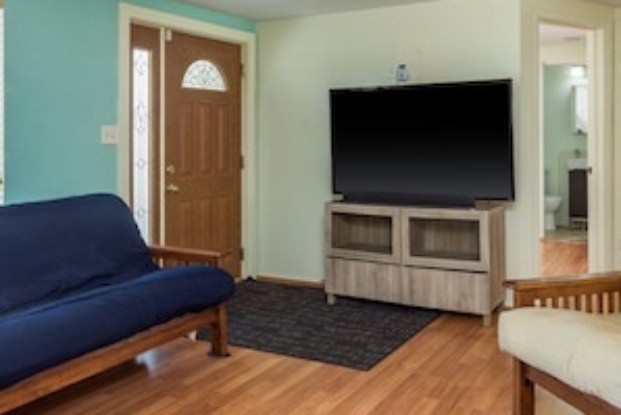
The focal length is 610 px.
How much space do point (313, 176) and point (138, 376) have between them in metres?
2.29

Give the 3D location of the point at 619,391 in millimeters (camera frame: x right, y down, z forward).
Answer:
(979, 566, 1987)

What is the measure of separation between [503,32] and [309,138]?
1760mm

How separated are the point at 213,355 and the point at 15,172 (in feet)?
4.94

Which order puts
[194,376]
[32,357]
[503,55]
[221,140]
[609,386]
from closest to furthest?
[609,386]
[32,357]
[194,376]
[503,55]
[221,140]

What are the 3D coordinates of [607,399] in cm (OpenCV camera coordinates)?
(97, 61, 205)

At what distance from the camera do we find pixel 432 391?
308 centimetres

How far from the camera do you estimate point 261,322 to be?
13.7ft

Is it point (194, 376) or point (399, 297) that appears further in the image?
point (399, 297)

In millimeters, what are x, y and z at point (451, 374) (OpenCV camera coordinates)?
(736, 846, 3282)

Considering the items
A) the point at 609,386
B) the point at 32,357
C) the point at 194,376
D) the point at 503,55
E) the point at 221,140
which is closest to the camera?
the point at 609,386

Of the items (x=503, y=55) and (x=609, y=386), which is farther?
(x=503, y=55)

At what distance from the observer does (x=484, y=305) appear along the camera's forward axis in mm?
4066

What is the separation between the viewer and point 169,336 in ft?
10.6

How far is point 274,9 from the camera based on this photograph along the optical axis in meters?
4.63

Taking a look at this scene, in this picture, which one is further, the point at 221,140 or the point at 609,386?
the point at 221,140

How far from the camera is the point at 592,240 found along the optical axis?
4841mm

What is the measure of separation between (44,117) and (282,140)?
208 cm

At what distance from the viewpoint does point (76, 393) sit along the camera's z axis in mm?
3089

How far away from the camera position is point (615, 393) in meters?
2.00

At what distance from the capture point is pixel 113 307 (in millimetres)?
2848

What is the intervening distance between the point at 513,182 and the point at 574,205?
4.10 m

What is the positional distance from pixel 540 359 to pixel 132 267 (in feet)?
7.37
